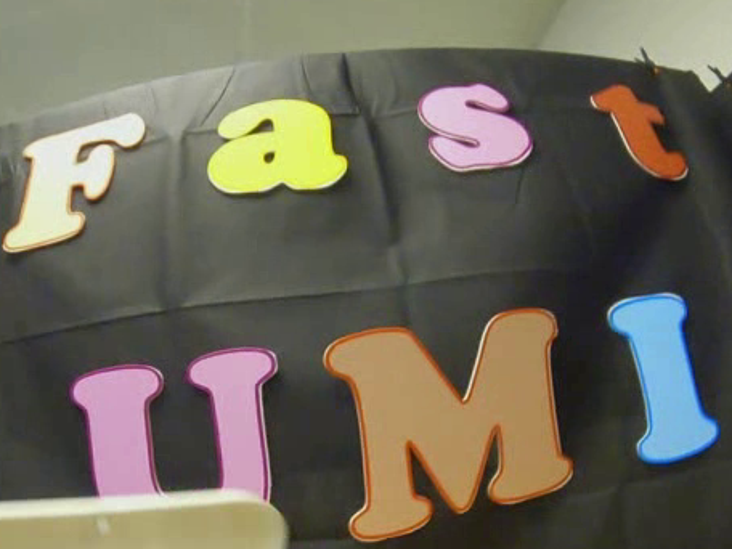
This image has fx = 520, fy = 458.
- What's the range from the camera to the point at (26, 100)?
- About 1.833 meters
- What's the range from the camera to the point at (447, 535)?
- About 0.565 meters
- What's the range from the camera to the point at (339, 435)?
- About 0.609 meters
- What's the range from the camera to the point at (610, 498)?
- About 0.590 meters
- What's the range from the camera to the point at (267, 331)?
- About 0.669 meters
